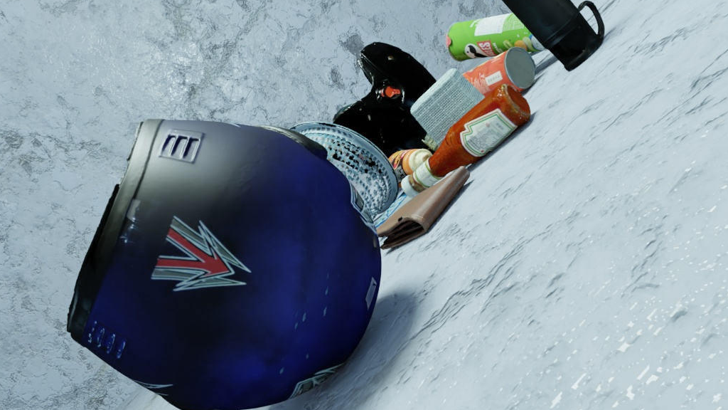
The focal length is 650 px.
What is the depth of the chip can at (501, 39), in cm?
109.9
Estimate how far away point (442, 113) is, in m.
0.879
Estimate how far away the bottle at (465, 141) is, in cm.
86.0
